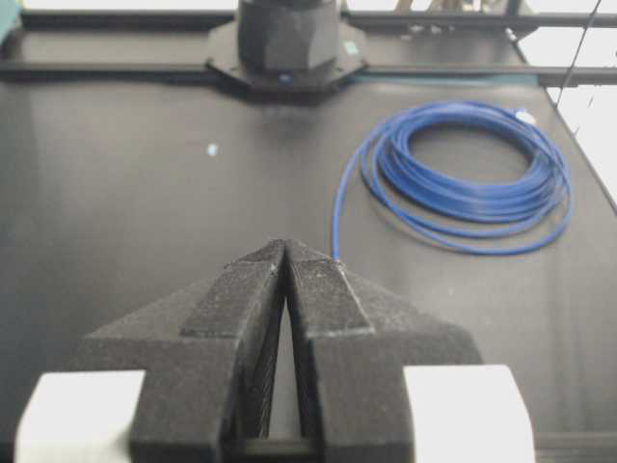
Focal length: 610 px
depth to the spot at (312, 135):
21.9 in.
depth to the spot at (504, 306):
14.9 in.
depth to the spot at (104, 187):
18.7 in.
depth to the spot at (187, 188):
18.8 in.
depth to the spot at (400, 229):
17.4 in.
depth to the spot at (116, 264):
15.7 in.
